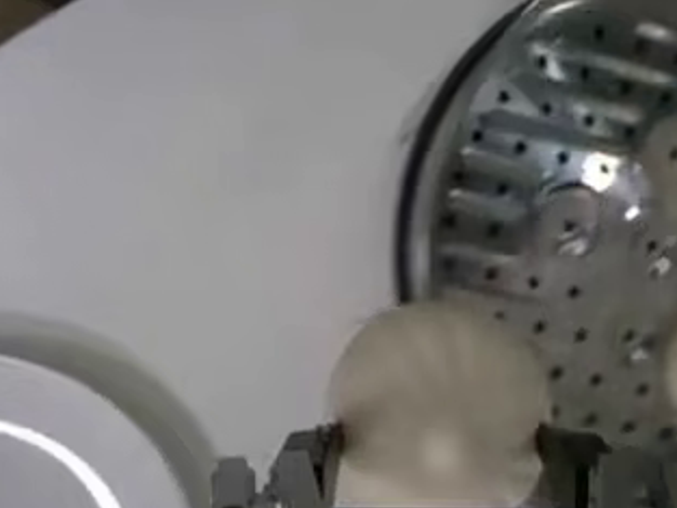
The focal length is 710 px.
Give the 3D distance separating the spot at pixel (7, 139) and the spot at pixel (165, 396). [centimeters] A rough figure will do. 20 cm.
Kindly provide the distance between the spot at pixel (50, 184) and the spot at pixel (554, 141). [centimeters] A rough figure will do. 33 cm.
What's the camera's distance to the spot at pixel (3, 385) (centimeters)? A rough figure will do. 47 cm.
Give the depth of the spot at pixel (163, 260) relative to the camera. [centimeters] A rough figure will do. 50 cm.
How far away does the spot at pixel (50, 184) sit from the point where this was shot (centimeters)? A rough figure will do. 49 cm.
